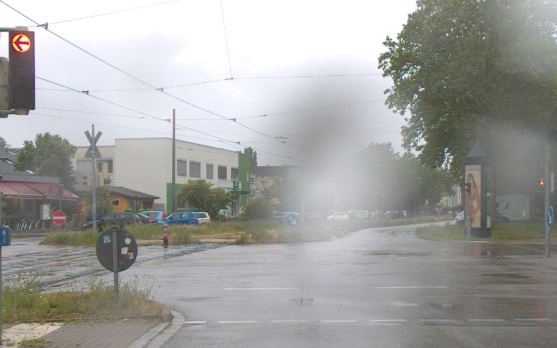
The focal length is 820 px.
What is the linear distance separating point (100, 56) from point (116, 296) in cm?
396

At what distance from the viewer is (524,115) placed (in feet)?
163

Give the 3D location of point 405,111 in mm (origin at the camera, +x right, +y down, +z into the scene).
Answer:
(8471, -3938, 54254)

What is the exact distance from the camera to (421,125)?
55.3m

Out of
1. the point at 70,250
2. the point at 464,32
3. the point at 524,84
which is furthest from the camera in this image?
the point at 464,32

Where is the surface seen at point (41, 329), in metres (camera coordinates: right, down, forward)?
(-2.91, 1.81, 10.00)

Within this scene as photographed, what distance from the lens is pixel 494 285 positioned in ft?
51.9

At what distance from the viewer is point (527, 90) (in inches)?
2181

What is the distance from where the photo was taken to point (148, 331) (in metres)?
9.93

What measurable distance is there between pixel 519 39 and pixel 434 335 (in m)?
41.0

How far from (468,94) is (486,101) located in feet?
4.35

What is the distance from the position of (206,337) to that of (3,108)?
3.36 m

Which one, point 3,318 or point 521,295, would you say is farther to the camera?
point 521,295

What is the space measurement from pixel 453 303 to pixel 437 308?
0.85 meters

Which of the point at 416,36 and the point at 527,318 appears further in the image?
the point at 416,36

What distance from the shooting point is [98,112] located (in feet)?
30.3

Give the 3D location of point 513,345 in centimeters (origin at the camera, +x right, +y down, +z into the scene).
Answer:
(263, 183, 904)

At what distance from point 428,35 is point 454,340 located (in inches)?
1653

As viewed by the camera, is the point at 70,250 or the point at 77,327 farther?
the point at 70,250

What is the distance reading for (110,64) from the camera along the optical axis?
30.4ft

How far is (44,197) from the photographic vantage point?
62783 millimetres

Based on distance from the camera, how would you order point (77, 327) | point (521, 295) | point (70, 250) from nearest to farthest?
point (77, 327) < point (521, 295) < point (70, 250)

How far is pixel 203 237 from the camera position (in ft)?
141
